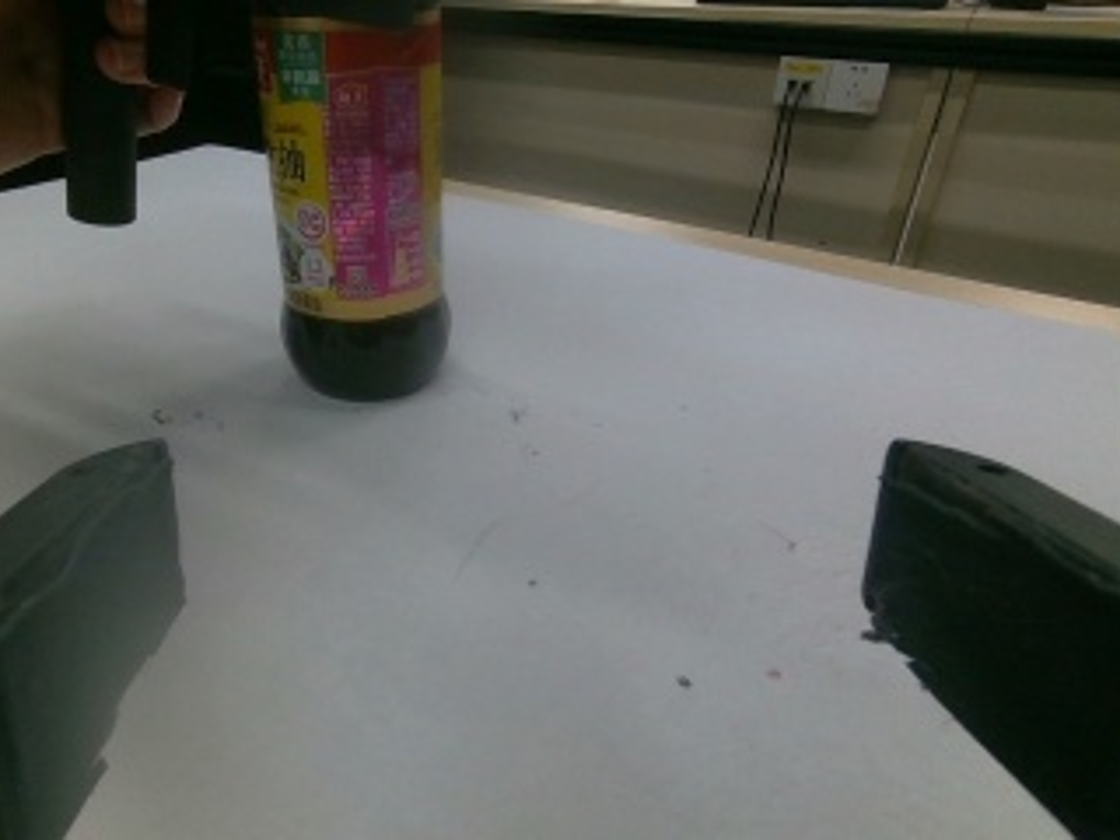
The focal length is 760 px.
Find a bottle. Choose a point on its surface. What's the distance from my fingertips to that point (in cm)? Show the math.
Where the fingertips would meet: pixel (513, 464), depth: about 11.2 cm
Bottle: pixel (358, 194), depth: about 24.7 cm
Ahead = object depth - fingertip depth = 24.7 - 11.2 = 13.5 cm
Right of the fingertips: about -4.0 cm
Down from the fingertips: about -8.0 cm
Straight-line distance = sqrt(ahead^2 + right^2 + down^2) = sqrt(13.5^2 + (-4.0)^2 + (-8.0)^2) = 16.2 cm
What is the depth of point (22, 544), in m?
0.067
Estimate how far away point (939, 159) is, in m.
1.265
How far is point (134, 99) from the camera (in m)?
0.258
